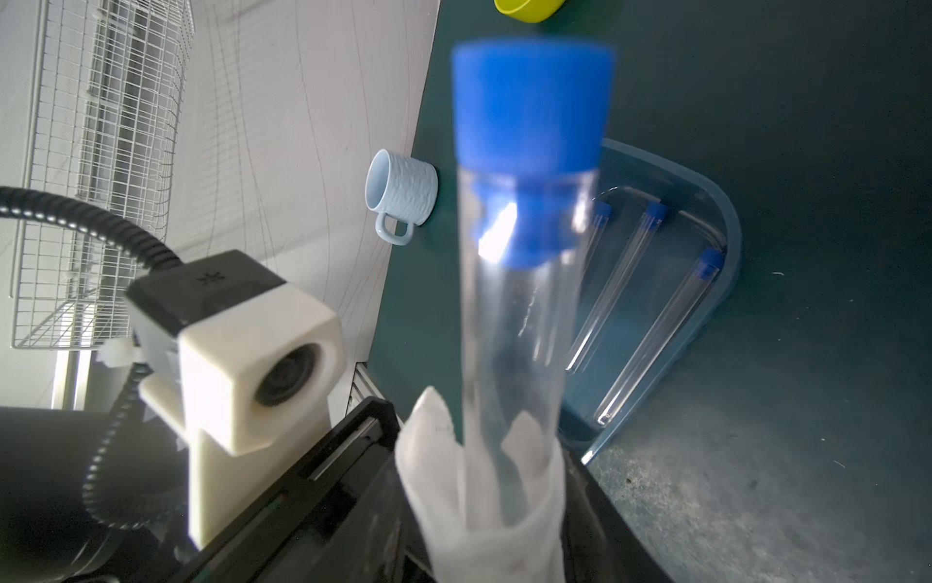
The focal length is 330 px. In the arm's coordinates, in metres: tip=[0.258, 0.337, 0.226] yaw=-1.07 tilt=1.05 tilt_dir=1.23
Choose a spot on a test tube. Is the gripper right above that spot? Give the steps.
Test tube: pixel (694, 286)
Going straight down, the gripper lands at: (712, 416)
Error right in the image ≈ 0.001 m
Error up in the image ≈ 0.086 m
Image right, in the arm's axes = (cos(yaw), sin(yaw)) = (cos(-1.07), sin(-1.07)) = (0.480, -0.877)
Image up, in the arm's axes = (-sin(yaw), cos(yaw)) = (0.877, 0.480)
Move = error right * image right + error up * image up = 0.001 * (0.480, -0.877) + 0.086 * (0.877, 0.480) = (0.076, 0.040) m
Target = tip + move = (0.258, 0.337) + (0.076, 0.040) = (0.334, 0.377) m
Distance to move = sqrt(0.076^2 + 0.040^2) = 0.086 m
Lined up (within 0.02 m)? 0.086 >= 0.02, so no
